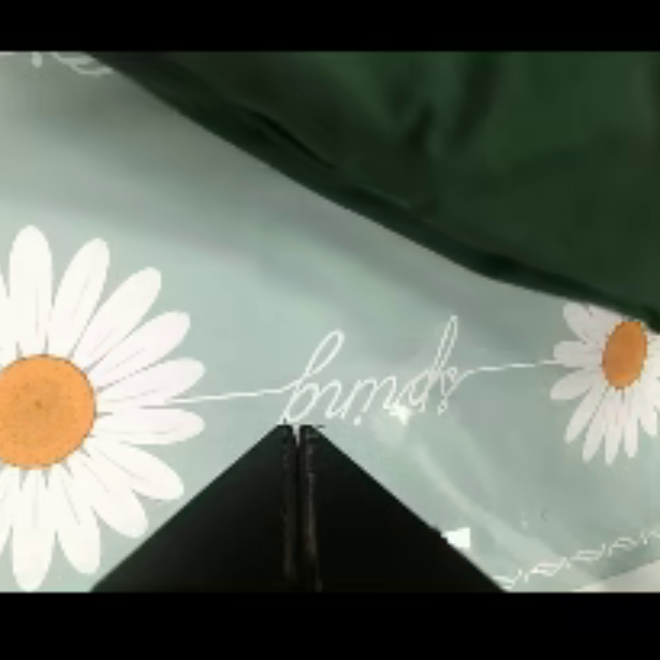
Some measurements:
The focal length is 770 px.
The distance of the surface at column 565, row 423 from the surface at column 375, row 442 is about 12.6 centimeters.
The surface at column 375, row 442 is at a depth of 33.5 centimeters.
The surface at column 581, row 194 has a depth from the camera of 39.0 centimeters.
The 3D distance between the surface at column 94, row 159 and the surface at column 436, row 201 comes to 14.9 centimeters.
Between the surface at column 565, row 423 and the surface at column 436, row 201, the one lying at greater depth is the surface at column 565, row 423.
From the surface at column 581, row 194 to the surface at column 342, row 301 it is 15.3 centimeters.
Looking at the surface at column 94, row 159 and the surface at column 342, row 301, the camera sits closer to the surface at column 94, row 159.
